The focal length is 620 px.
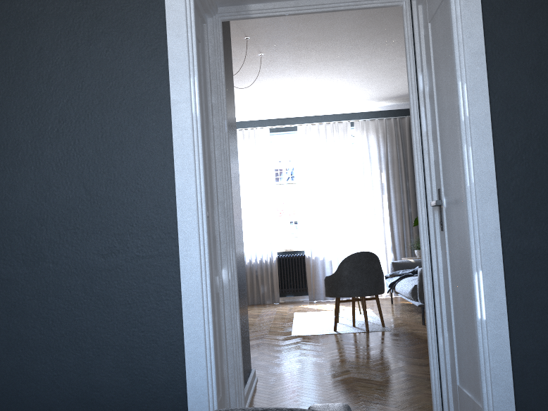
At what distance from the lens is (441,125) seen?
3001 millimetres

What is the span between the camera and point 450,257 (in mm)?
2991

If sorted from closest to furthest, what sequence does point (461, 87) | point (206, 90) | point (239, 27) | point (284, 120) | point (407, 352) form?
1. point (461, 87)
2. point (206, 90)
3. point (407, 352)
4. point (239, 27)
5. point (284, 120)

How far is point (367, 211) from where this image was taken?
974 centimetres

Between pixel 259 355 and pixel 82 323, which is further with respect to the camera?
pixel 259 355

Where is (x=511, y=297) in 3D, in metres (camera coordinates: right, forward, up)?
(0.86, 2.28, -0.33)

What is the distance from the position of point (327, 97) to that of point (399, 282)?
2924 millimetres

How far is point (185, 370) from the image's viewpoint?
7.62ft

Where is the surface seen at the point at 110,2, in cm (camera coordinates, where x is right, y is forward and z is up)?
(-63, 241, 79)

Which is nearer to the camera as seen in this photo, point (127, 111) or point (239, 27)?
point (127, 111)

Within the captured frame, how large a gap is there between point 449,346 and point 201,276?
1.45 metres

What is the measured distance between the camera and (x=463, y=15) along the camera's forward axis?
7.60ft

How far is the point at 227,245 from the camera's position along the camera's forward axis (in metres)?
3.26

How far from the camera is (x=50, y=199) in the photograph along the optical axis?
238 cm

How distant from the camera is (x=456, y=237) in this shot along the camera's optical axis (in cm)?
284

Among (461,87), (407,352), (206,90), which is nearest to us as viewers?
(461,87)

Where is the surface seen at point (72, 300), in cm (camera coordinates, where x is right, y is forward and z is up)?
(-77, 236, -36)

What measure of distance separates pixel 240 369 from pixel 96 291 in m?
1.15

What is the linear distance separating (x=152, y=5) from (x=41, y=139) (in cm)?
67

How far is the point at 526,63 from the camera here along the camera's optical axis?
2.32 m

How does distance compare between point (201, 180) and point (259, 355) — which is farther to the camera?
point (259, 355)

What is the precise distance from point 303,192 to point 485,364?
7.62m

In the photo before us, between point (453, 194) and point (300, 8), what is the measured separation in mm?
1295
